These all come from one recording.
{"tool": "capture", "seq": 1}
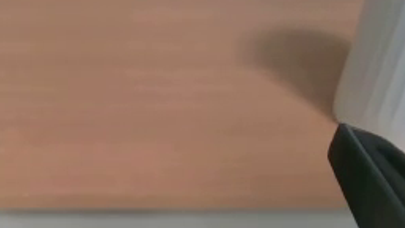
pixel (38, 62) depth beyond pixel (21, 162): 7 inches
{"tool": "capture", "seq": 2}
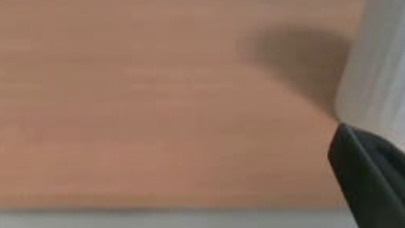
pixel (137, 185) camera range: 18 inches
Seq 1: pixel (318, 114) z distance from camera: 24 inches
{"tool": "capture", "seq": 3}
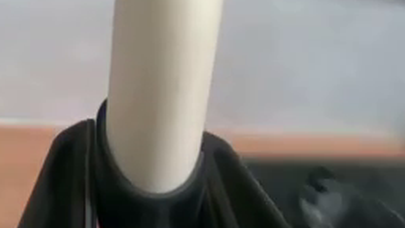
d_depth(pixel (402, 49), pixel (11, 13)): 14 inches
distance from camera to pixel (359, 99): 43 inches
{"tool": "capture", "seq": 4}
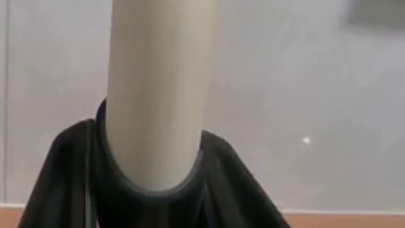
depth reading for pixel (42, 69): 26 inches
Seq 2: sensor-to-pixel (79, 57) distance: 26 inches
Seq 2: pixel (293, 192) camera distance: 19 inches
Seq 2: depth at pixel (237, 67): 27 inches
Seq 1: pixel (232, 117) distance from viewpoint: 23 inches
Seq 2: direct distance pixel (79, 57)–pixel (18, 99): 5 inches
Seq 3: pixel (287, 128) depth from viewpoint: 42 inches
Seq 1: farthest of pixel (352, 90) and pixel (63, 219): pixel (352, 90)
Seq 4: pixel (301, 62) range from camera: 30 inches
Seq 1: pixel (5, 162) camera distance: 19 inches
